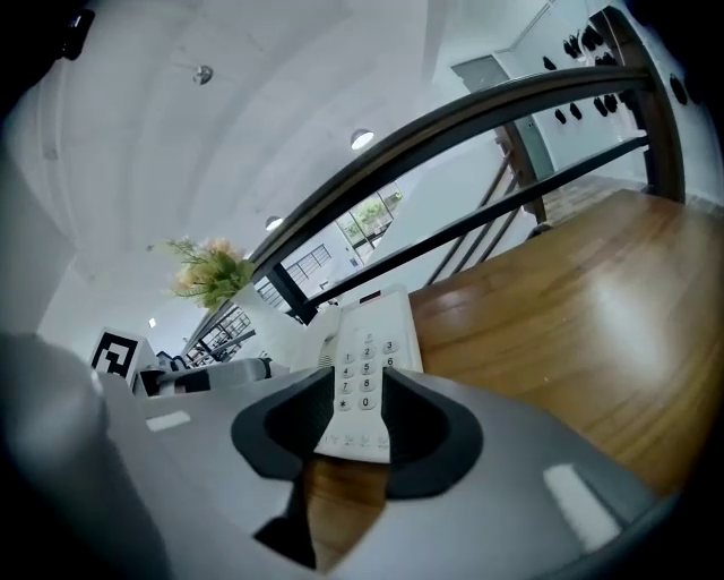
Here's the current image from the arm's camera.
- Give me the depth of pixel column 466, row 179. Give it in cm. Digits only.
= 177.5
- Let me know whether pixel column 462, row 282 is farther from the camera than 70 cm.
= No
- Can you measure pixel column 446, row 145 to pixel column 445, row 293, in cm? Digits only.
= 41.2
